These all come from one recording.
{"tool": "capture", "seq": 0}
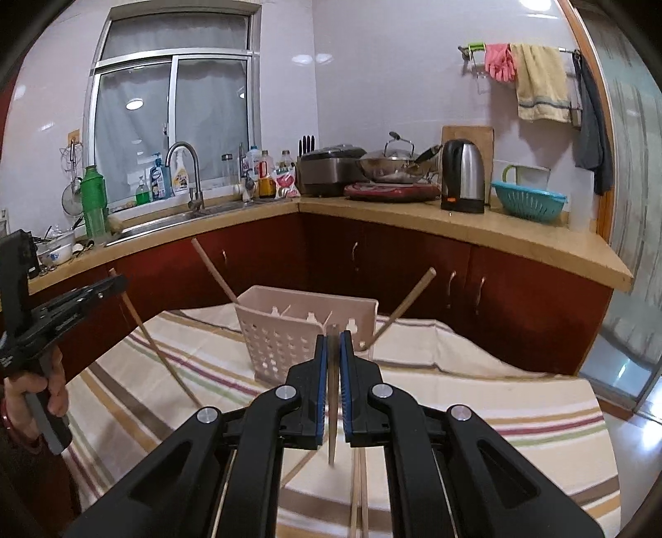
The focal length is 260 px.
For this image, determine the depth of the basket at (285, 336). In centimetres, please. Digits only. 29.8
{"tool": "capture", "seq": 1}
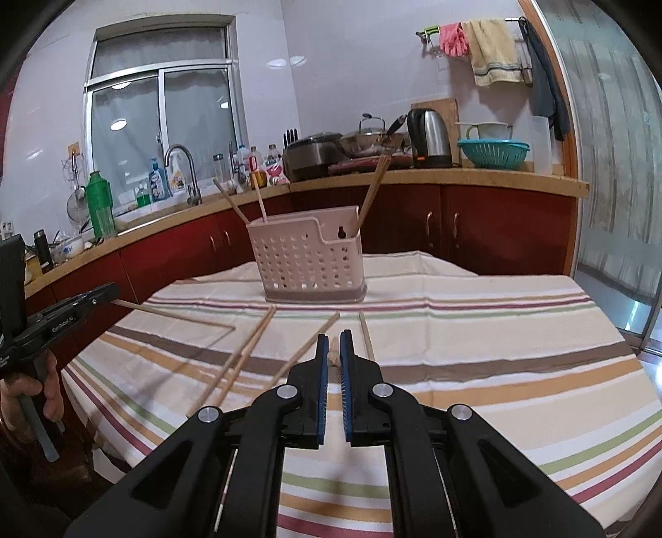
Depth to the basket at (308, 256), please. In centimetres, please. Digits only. 39.0
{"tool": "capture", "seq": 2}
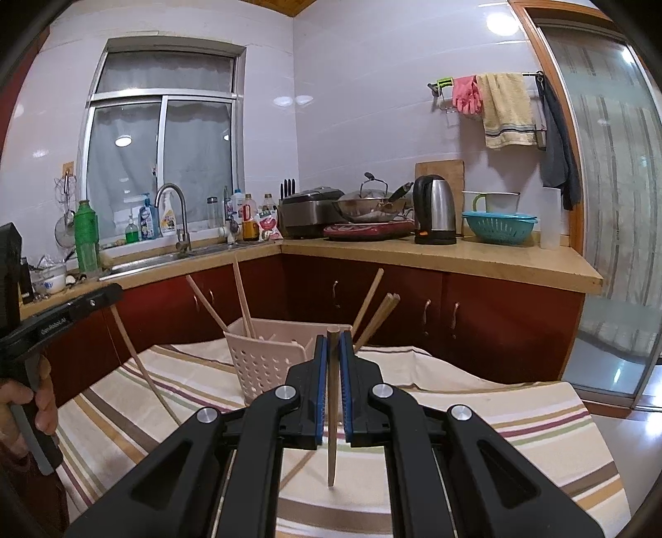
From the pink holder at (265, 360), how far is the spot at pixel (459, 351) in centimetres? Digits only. 51.9
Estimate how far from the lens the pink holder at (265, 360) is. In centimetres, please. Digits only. 32.9
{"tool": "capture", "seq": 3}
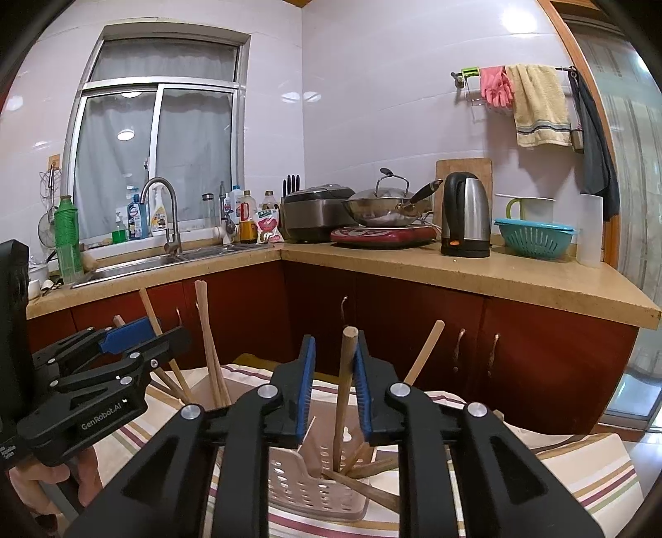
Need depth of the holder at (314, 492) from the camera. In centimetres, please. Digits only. 17.0
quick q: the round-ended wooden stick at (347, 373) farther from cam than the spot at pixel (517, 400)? no
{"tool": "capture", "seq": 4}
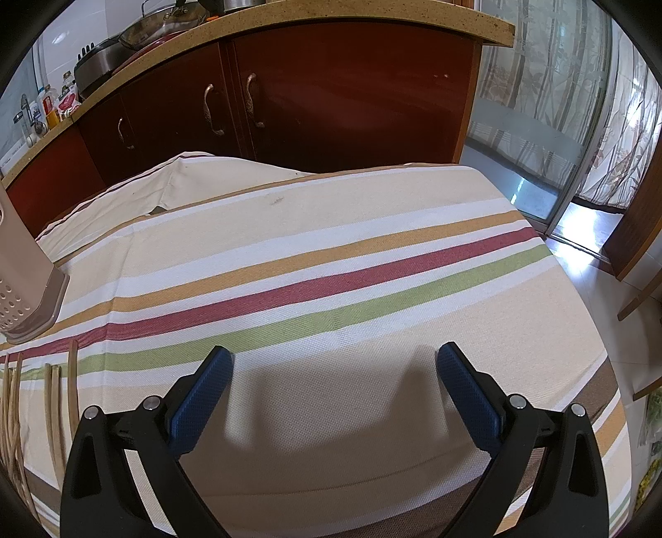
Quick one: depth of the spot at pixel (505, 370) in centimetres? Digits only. 10.1
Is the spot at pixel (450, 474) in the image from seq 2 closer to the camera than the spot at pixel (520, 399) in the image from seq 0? yes
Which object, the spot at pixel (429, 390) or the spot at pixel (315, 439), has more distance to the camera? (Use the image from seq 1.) spot at pixel (429, 390)
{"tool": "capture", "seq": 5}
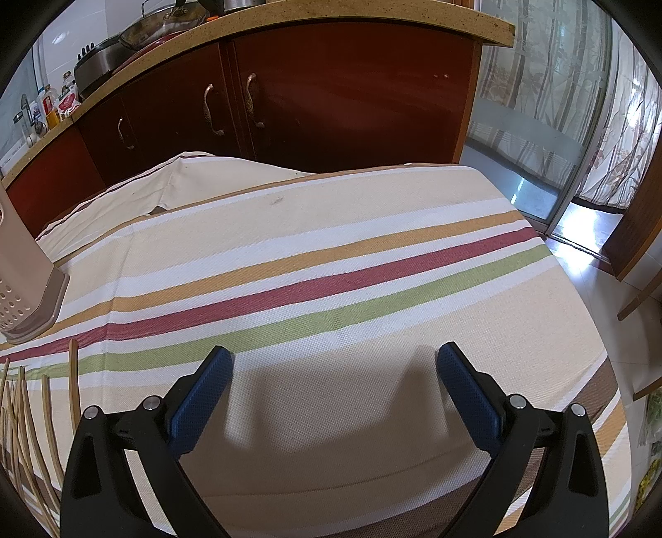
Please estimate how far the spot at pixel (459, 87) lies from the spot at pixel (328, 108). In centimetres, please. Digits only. 19.5
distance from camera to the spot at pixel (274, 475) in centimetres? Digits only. 8.0
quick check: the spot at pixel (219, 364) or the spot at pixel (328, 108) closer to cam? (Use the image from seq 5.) spot at pixel (219, 364)
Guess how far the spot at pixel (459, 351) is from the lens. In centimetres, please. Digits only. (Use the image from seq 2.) 60.2
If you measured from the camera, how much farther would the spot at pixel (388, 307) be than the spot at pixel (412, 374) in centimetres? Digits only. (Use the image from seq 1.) 12.8
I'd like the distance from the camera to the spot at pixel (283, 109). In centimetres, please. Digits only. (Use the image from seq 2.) 157.1
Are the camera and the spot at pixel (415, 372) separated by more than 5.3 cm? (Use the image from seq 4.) yes
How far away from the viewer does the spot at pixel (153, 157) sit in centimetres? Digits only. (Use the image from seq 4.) 46.4
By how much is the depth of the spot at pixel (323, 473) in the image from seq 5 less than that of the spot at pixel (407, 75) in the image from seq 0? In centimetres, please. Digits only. 86.7
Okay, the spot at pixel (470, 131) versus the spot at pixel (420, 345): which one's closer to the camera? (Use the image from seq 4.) spot at pixel (420, 345)
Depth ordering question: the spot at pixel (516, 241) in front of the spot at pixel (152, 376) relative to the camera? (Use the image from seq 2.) no
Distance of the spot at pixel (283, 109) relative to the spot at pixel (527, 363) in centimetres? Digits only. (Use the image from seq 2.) 203.0
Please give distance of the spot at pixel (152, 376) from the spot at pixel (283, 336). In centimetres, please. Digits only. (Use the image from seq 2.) 36.2
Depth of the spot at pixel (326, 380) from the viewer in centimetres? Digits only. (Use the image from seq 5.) 10.5
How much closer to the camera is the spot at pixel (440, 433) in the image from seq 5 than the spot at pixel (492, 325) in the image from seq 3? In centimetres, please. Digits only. 34.7
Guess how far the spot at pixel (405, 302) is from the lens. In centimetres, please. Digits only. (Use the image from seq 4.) 12.7
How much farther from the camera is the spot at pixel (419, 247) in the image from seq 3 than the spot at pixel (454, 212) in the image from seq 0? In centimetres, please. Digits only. 14.5
